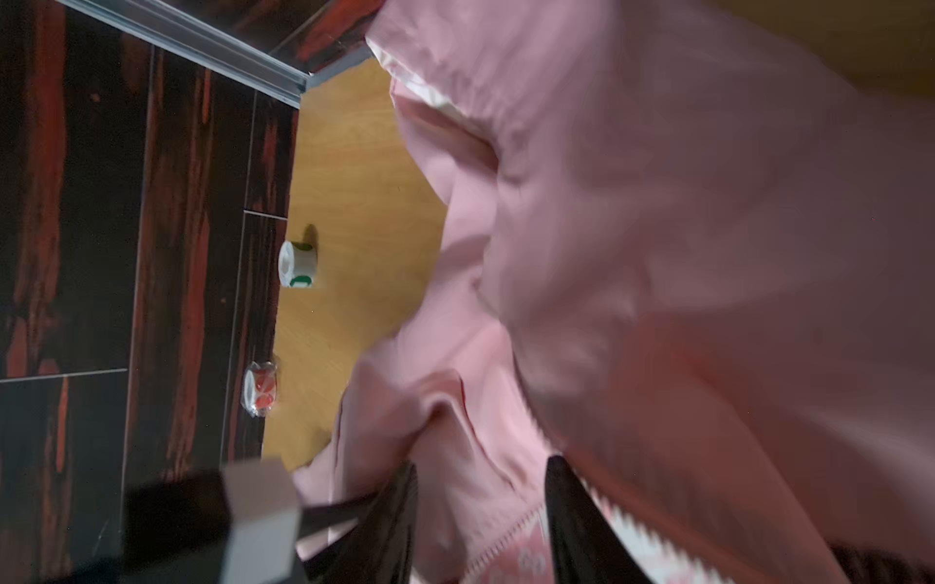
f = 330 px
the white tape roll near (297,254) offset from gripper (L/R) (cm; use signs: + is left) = 21.3
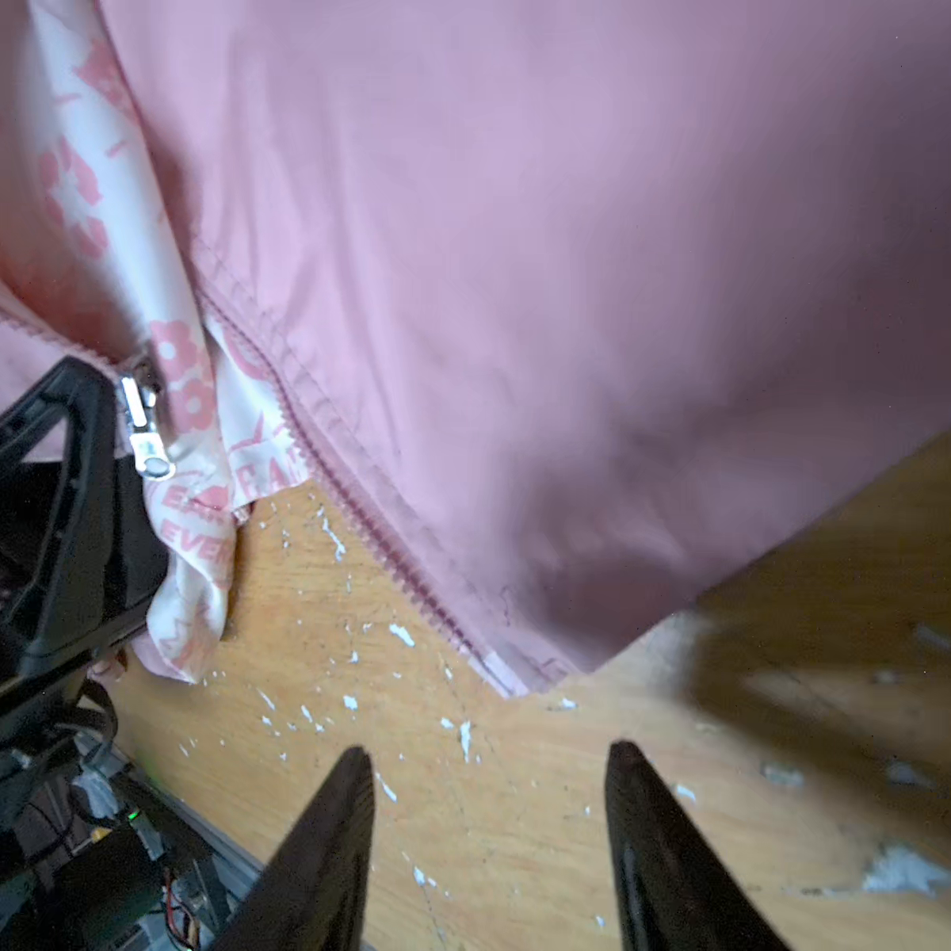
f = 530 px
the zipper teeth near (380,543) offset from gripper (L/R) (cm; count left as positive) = 2.3
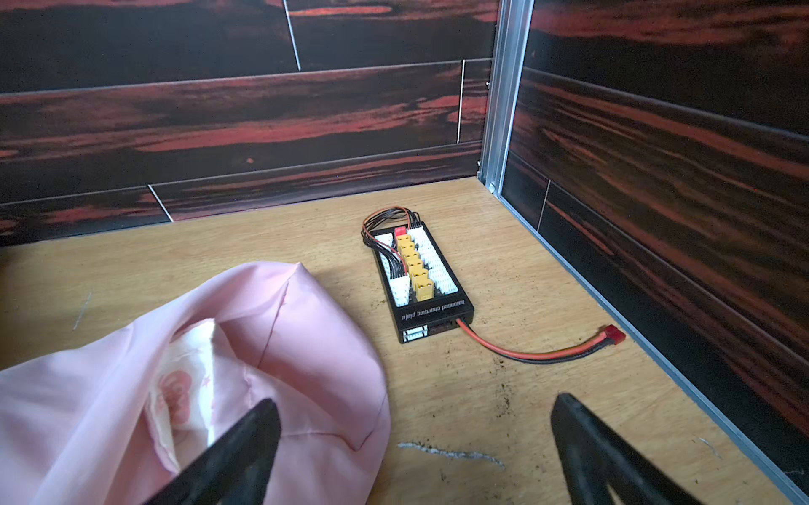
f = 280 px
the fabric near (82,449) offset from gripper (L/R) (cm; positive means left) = 14.2
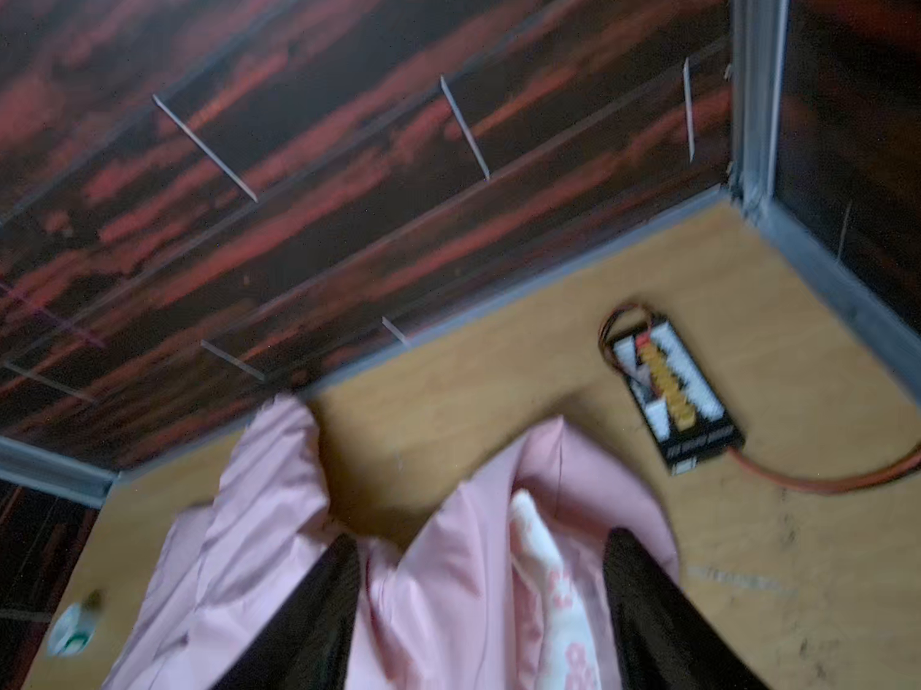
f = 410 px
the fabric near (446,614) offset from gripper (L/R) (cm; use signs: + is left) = 2.0
